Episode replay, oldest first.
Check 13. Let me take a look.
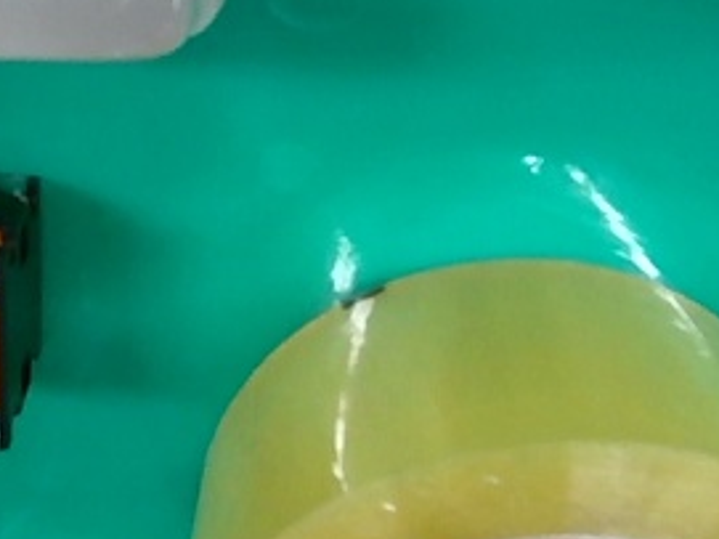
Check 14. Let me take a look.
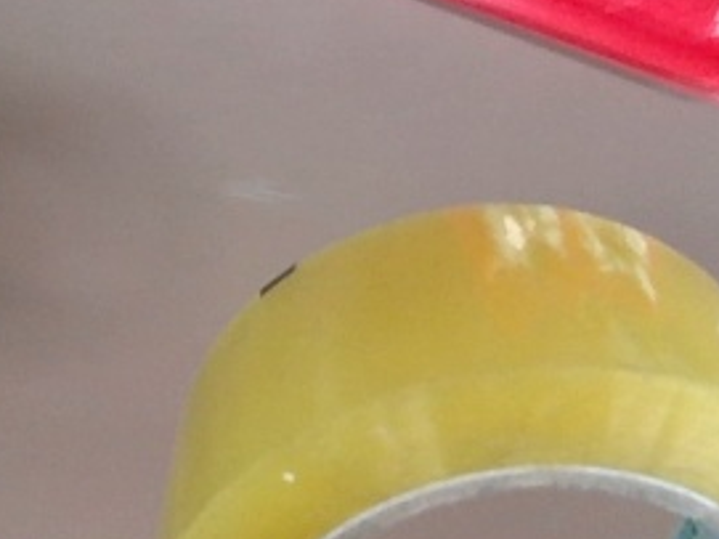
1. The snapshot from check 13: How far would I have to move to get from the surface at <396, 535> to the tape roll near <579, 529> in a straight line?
About 2.3 cm
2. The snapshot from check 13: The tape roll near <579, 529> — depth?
About 13.0 cm
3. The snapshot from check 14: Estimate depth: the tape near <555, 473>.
About 13.1 cm
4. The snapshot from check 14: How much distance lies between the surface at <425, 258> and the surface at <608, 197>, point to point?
About 45.0 cm
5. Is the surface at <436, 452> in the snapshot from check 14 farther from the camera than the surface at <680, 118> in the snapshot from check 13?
No
